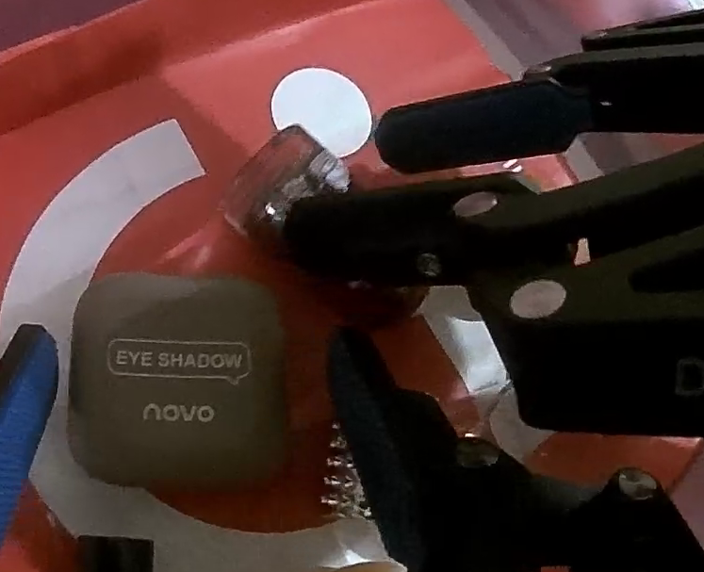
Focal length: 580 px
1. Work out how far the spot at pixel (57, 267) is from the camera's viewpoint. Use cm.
Depth: 13.1cm.
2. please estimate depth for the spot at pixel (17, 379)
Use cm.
The camera is 9.0cm from the spot at pixel (17, 379).
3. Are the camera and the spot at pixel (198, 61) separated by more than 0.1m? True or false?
True
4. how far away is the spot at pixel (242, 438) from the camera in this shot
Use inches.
It's 4.7in away.
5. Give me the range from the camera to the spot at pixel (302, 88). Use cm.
It's about 17.1cm away.
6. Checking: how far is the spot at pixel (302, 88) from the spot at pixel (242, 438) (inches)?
It's about 4.2in.
